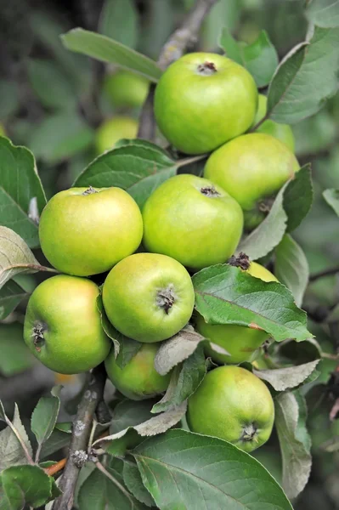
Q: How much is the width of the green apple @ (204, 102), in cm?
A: 6.8 centimetres
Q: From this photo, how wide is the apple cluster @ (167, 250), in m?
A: 0.151 metres
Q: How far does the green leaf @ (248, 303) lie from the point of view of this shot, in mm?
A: 564 millimetres
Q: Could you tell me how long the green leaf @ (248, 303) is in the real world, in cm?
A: 8.2 centimetres
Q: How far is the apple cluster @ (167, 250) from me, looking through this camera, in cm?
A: 58.3 centimetres
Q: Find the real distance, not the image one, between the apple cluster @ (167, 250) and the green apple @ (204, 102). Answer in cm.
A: 12.2 centimetres
